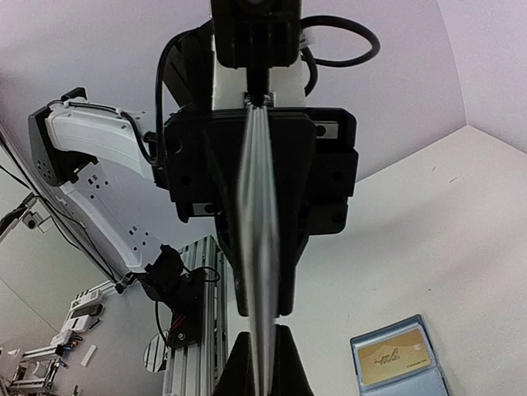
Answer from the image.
In gripper coordinates, the offset from the fingertips to the gold credit card at (387, 359) is 6.4 inches right, 8.6 inches down and 4.2 inches forward.
